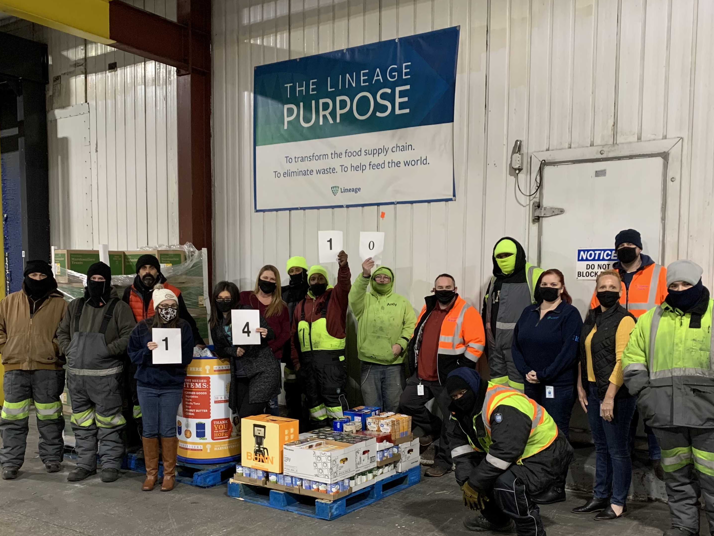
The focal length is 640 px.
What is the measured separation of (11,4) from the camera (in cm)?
643

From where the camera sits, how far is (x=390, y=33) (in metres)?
7.15

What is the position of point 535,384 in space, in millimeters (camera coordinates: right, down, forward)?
(1454, 947, 5202)

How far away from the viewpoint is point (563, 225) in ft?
20.0

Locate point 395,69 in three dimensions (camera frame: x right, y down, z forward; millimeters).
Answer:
(431, -2193, 7071)

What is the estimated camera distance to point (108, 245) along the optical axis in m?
9.50

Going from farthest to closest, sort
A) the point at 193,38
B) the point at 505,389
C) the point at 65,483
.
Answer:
1. the point at 193,38
2. the point at 65,483
3. the point at 505,389

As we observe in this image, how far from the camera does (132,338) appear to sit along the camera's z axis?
17.9 feet

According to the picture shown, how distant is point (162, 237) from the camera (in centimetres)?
921

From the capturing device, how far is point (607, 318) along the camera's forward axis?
4726mm

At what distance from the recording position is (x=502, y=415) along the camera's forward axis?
398 centimetres

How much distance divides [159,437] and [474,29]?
503 cm

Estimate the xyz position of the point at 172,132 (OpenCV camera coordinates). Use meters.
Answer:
(-2.57, -1.89, 8.95)

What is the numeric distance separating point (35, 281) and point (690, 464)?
5.59 meters

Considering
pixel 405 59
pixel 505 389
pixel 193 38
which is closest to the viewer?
pixel 505 389

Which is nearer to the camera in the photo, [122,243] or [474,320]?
[474,320]

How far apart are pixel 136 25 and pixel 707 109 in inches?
251

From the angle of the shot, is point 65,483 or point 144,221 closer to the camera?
point 65,483

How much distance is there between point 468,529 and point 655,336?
1.85 metres

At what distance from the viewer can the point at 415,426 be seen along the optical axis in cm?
648

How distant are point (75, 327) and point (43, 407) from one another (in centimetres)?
88

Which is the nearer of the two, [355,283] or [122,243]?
[355,283]

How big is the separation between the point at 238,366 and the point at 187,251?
2.38 metres
